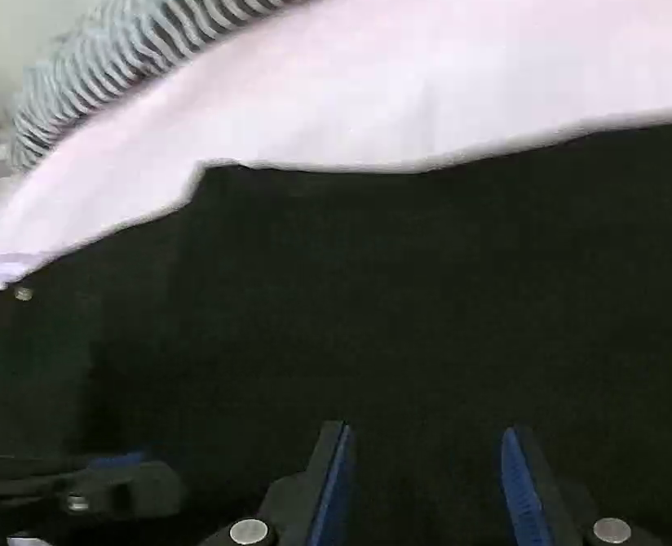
[request] For this image, determine the depth of the bed at (510, 39). Answer in centimetres. Digits only.
[reply] 25.6
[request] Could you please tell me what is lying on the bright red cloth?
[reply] The cloth is pale pink, not red; something dark lies over it.
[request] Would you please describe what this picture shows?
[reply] A gripper's fingers reach over a large dark piece of material lying on pale pinkish-white cloth, with something striped in the upper left corner.
[request] how far is it the bed at (510, 39) to the spot at pixel (316, 229)
Answer in centimetres. Digits only.
[reply] 15.9
[request] what is distance of the spot at pixel (316, 229) to the camera
Answer in centimetres. Digits only.
[reply] 22.8
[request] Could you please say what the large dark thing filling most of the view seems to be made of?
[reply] It seems to be made of fabric.
